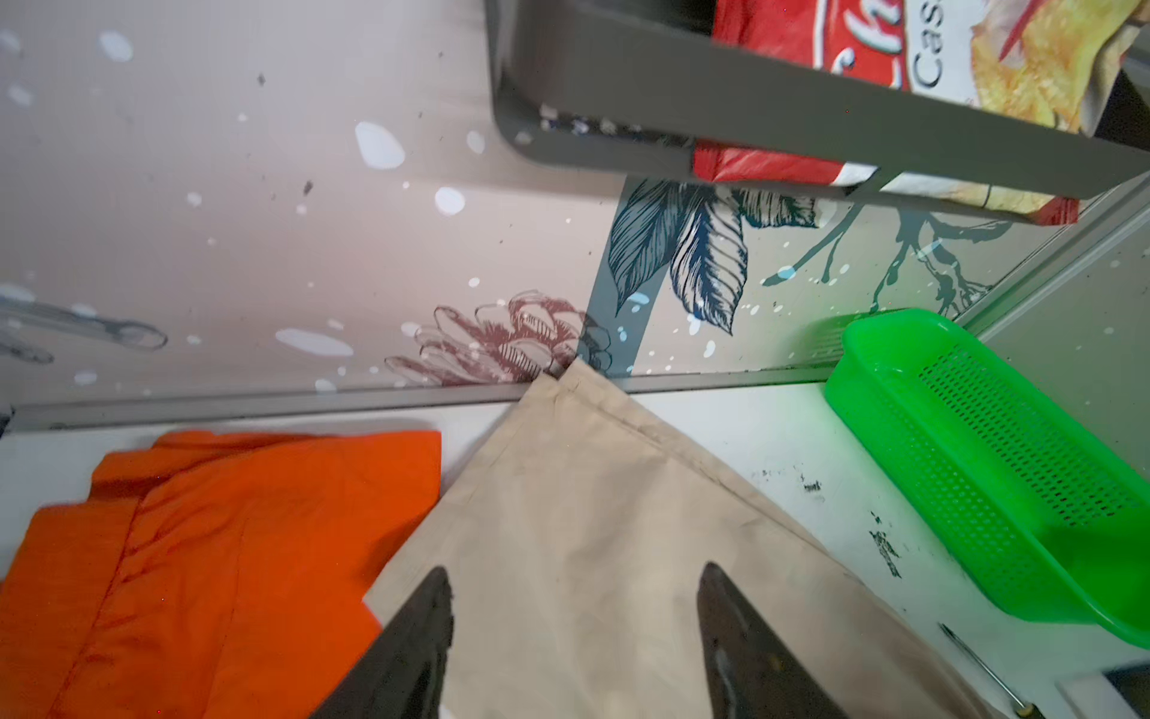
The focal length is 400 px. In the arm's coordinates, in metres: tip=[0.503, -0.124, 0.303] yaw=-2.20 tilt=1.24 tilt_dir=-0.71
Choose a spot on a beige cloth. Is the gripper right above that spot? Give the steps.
Beige cloth: pixel (584, 517)
Going straight down, the gripper lands at: (479, 710)
Offset right in the picture ~ 0.083 m
Offset up in the picture ~ 0.138 m
Picture right, in the arm's axes = (cos(yaw), sin(yaw)) = (cos(-2.20), sin(-2.20)) = (-0.589, -0.808)
Picture up, in the arm's axes = (-sin(yaw), cos(yaw)) = (0.808, -0.589)
Move = offset right * picture right + offset up * picture up = 0.083 * (-0.589, -0.808) + 0.138 * (0.808, -0.589) = (0.063, -0.148) m
New position = tip + move = (0.503, -0.124) + (0.063, -0.148) = (0.566, -0.272) m
Length of the move = sqrt(0.063**2 + (-0.148)**2) = 0.161 m
Lined up (within 0.02 m)? 0.161 >= 0.02, so no
